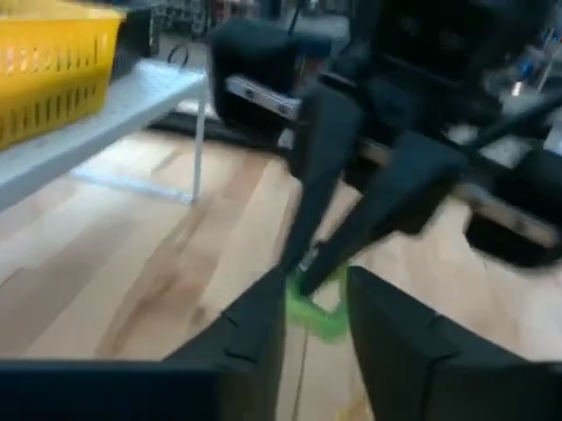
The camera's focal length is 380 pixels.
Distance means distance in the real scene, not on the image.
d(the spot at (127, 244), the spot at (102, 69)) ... 17.4 centimeters
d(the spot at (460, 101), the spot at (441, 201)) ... 5.0 centimeters
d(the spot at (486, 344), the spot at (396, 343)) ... 1.6 centimeters
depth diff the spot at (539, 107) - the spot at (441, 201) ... 30.9 centimeters
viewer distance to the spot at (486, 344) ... 6.3 centimeters
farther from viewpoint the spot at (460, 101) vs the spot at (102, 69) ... the spot at (102, 69)
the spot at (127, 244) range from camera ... 34.5 centimeters
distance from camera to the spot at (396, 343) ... 7.2 centimeters
